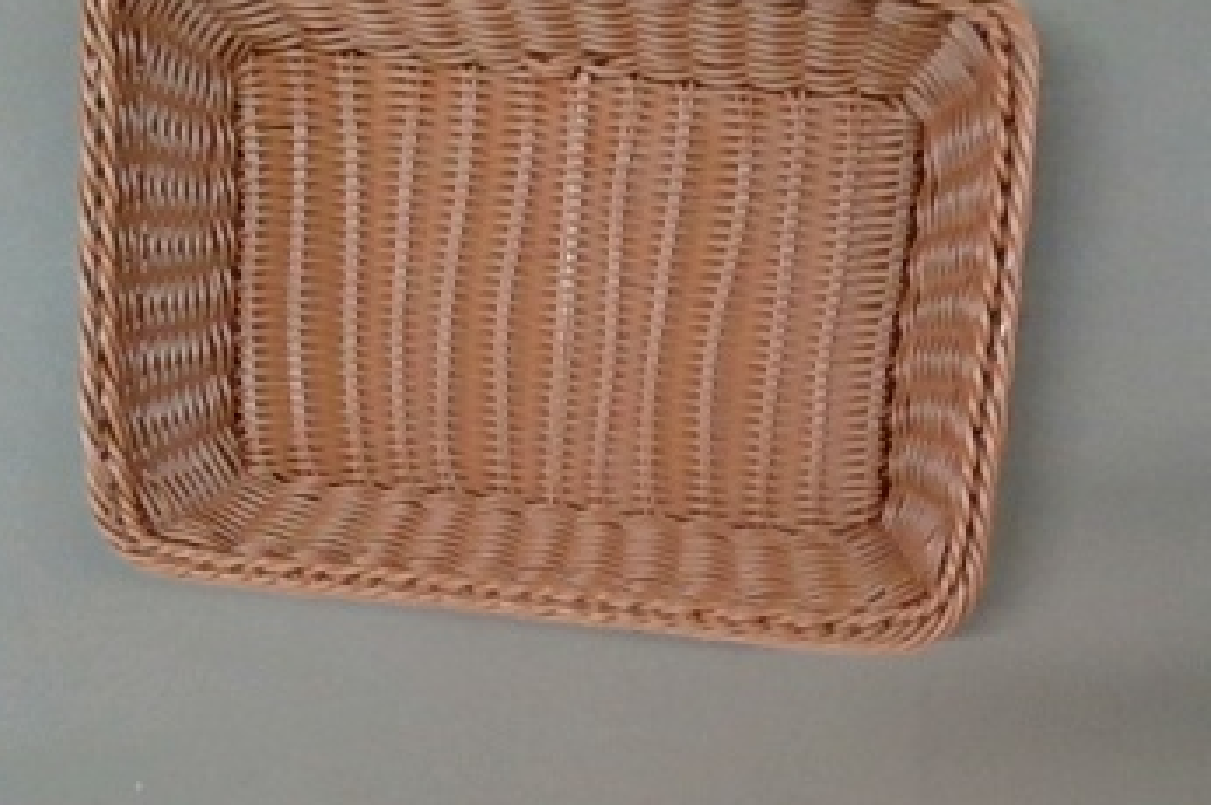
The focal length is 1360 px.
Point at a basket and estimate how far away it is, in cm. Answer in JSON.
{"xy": [544, 271], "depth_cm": 54.5}
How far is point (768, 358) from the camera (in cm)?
54.5
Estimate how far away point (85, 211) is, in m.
0.49
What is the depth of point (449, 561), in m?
0.53
